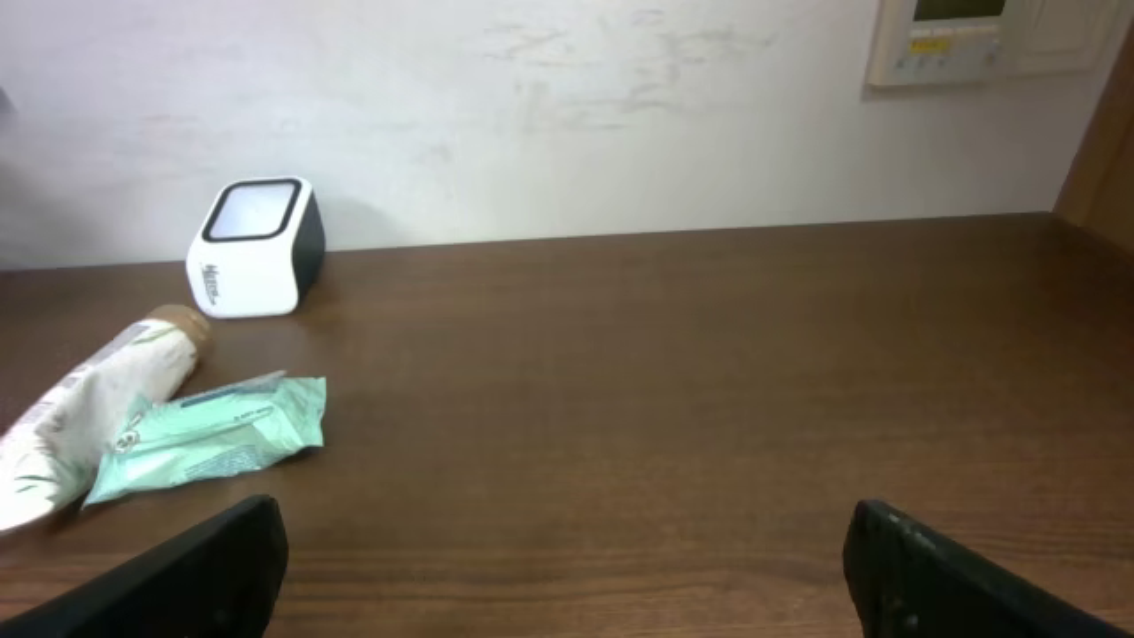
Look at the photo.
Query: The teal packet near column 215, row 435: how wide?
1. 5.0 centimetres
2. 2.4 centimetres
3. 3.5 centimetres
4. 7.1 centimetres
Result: 1
